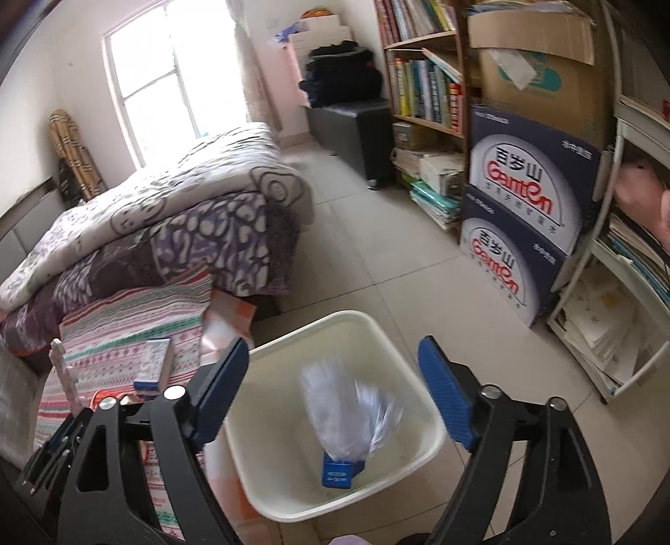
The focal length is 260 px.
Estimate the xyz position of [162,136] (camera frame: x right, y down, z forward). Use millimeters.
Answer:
(-1724, -1378, 1879)

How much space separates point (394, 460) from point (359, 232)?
756 millimetres

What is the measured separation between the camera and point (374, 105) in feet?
3.439

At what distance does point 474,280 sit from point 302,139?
7.008 feet

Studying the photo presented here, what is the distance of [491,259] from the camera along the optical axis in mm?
623

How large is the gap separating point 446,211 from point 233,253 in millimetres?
626

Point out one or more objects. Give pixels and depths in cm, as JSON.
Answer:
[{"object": "tiled floor", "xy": [377, 268], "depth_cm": 79.5}]

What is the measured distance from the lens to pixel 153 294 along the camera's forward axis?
45.7 centimetres

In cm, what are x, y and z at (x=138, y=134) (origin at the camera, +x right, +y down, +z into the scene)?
(-199.3, -141.2, 175.8)

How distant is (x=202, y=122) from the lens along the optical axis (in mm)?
1949

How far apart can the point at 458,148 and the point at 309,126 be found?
5.408ft

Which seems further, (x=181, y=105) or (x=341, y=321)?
(x=181, y=105)

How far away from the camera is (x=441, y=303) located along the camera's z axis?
651mm

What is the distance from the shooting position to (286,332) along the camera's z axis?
0.670 metres

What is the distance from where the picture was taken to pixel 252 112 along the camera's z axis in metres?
1.872

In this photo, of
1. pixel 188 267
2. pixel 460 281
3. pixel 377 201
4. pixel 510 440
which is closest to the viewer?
pixel 510 440

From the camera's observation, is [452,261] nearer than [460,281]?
No

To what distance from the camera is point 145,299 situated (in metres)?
0.446
